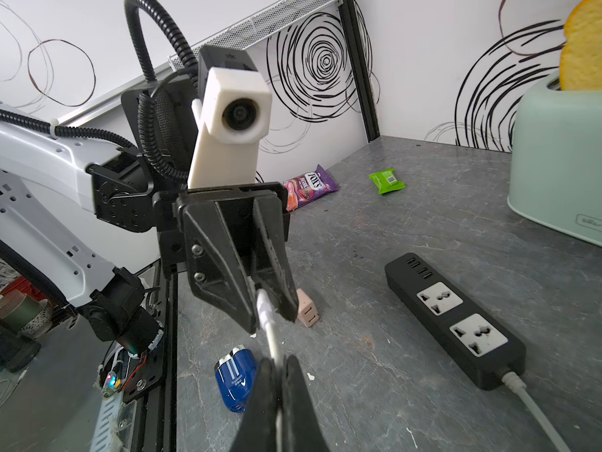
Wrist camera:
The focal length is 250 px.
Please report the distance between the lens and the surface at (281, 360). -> The depth is 9.0 cm.
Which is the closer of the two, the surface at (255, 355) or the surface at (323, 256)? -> The surface at (255, 355) is nearer.
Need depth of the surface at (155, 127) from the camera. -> 19.9 cm from the camera.
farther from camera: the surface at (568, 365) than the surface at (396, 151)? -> no
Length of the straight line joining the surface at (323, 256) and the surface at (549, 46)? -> I'd say 46.8 cm.
